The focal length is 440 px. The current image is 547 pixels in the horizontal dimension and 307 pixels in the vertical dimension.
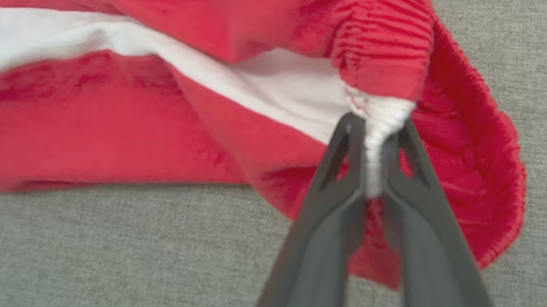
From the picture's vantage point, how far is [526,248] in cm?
13.6

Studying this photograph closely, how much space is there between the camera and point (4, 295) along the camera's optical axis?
0.201 meters

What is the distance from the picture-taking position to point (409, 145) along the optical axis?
0.286ft

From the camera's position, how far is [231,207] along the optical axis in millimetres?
174

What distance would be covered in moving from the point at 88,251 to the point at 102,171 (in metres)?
0.031

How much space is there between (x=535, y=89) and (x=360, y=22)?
92 millimetres

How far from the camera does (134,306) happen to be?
0.588 feet

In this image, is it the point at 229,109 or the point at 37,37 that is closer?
the point at 229,109

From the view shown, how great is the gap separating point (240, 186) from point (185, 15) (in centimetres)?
6.6

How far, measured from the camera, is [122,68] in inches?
6.91

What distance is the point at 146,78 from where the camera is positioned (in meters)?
0.173

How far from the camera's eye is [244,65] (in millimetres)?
138

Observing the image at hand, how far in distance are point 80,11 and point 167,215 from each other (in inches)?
3.51

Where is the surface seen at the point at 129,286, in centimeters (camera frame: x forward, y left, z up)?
(18.2, 5.1, -4.8)

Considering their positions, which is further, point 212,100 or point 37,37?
point 37,37

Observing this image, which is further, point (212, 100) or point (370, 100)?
point (212, 100)

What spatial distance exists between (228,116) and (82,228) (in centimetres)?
9.4

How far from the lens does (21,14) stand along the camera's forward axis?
195mm

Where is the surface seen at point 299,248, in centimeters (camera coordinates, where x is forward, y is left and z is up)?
(7.1, -0.4, -1.4)

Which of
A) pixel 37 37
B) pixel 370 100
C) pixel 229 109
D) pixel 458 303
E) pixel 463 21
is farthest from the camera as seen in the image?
pixel 37 37

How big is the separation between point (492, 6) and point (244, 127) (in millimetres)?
113

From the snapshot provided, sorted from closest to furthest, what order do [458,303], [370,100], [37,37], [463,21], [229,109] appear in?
[458,303] → [370,100] → [229,109] → [463,21] → [37,37]

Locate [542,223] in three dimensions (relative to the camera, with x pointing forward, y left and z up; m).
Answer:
(0.135, -0.088, -0.024)
